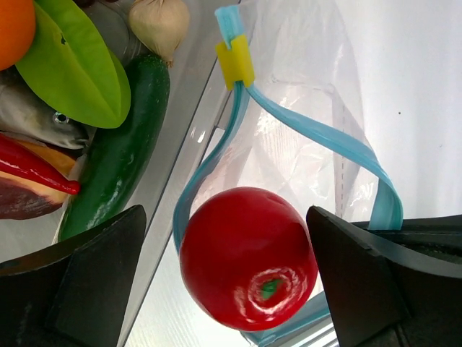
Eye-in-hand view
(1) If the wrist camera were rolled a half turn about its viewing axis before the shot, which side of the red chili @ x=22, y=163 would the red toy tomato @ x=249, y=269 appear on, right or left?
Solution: Left.
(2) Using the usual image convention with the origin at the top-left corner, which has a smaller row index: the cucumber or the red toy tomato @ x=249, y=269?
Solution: The cucumber.
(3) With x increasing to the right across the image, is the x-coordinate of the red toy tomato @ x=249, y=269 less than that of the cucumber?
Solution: No.
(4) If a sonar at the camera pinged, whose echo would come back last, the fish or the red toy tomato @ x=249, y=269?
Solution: The fish.
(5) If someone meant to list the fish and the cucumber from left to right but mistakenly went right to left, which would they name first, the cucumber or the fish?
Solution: The cucumber.
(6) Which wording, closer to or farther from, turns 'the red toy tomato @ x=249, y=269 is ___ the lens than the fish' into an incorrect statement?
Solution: Farther from.
